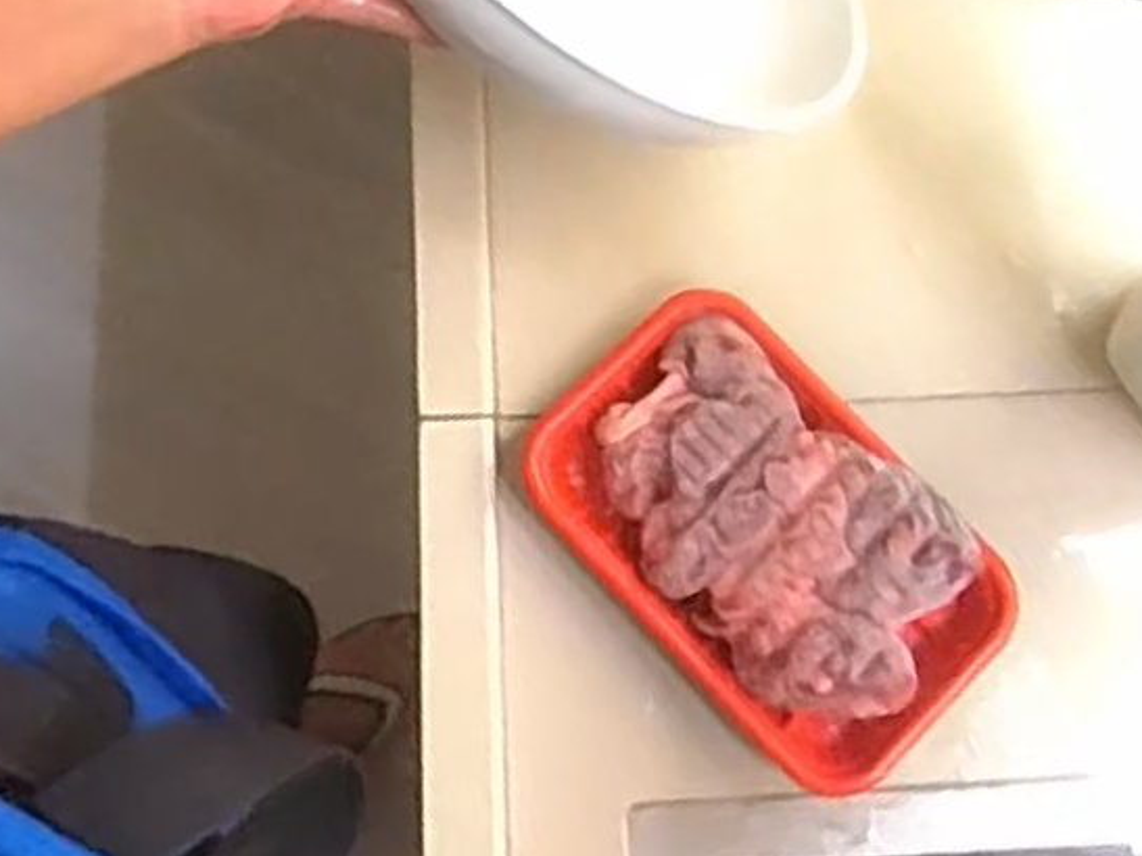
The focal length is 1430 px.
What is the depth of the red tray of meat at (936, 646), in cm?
52.9
